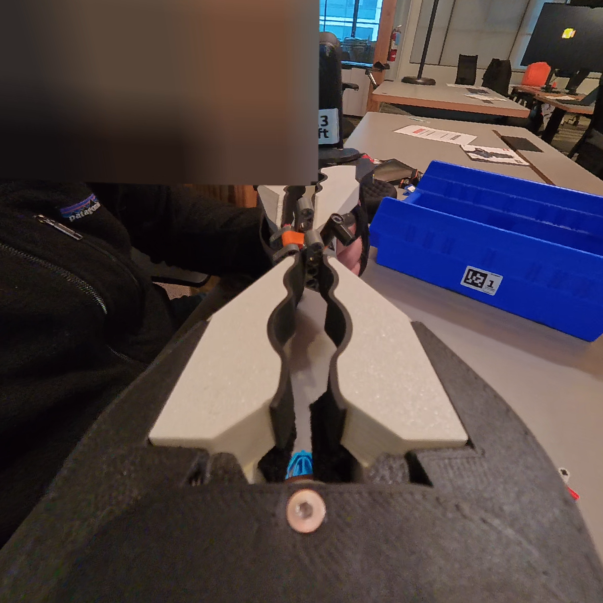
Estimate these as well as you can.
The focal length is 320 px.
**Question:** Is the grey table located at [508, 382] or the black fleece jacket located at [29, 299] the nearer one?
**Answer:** The black fleece jacket.

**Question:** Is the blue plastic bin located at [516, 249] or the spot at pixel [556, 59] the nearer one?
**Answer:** The blue plastic bin located at [516, 249].

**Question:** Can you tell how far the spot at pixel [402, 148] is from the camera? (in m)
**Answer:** 1.038 meters.

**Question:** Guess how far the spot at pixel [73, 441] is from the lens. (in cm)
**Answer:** 26.0 centimeters.

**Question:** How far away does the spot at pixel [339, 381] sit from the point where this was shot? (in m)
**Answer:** 0.077 meters.

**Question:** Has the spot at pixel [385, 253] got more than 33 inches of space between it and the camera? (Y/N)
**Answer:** N.

